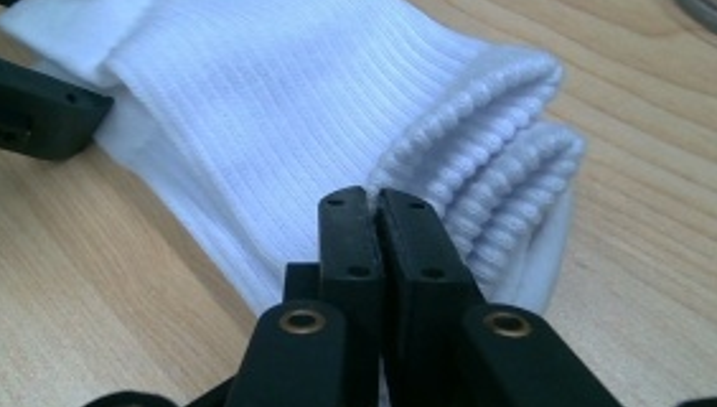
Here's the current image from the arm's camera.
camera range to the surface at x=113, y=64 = 13cm
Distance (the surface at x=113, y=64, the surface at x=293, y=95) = 4cm
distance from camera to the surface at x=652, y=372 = 12cm
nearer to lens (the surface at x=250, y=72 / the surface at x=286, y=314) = the surface at x=286, y=314
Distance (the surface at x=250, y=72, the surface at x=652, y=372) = 12cm
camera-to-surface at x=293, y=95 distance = 14cm
